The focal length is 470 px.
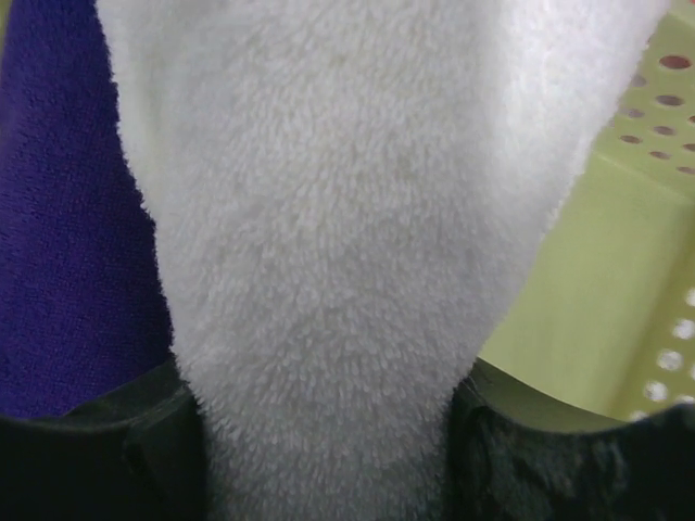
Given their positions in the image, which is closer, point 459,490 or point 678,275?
point 459,490

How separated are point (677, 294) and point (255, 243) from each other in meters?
0.249

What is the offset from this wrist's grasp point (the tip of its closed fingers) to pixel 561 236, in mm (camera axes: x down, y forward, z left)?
(-31, 77, -107)

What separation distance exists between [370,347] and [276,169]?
3.3cm

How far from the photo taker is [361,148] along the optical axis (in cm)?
7.2

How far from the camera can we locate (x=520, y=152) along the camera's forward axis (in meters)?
0.077

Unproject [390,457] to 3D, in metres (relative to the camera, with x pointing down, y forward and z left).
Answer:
(0.037, 0.087, -0.008)

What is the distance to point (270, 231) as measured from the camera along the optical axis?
0.241 feet

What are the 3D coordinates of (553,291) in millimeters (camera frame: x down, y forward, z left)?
(15, 231, -100)

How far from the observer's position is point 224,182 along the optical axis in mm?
73

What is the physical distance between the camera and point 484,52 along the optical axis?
0.070 m

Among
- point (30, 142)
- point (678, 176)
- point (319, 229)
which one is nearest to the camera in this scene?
point (319, 229)

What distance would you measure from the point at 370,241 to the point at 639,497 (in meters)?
0.046

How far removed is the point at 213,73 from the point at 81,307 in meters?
0.089

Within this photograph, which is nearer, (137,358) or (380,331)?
(380,331)

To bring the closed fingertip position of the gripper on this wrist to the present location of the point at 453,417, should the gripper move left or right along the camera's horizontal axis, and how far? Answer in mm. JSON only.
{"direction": "right", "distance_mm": 27}

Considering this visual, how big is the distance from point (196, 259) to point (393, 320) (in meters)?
0.034

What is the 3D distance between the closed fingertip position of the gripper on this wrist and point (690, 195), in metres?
0.198

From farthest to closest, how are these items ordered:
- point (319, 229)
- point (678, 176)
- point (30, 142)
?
point (678, 176) → point (30, 142) → point (319, 229)

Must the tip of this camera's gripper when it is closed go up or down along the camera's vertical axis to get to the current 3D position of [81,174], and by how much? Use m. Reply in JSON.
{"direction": "up", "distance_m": 0.043}

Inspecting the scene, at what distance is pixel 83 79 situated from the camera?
4.92 inches

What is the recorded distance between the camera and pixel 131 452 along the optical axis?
0.061 m

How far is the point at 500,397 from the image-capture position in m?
0.082

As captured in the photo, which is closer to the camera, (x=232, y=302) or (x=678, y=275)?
(x=232, y=302)

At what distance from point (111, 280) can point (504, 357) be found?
7.14 inches

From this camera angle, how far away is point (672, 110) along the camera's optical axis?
0.186 metres

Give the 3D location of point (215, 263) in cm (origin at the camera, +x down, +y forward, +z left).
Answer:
(0.0, 7.6, 2.2)
